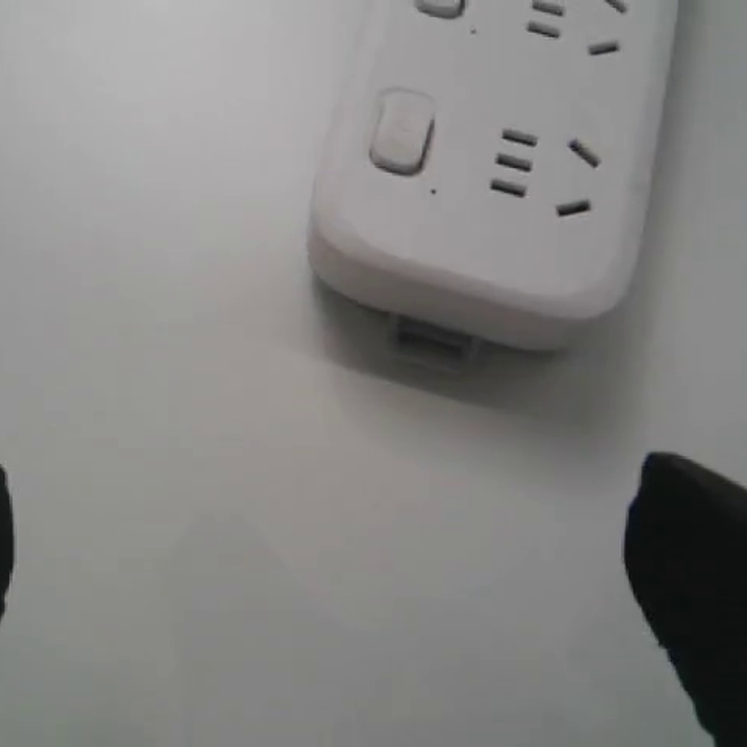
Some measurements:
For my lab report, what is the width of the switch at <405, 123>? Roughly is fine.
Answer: 11 millimeters.
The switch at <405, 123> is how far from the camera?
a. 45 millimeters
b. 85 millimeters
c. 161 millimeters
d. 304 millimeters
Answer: c. 161 millimeters
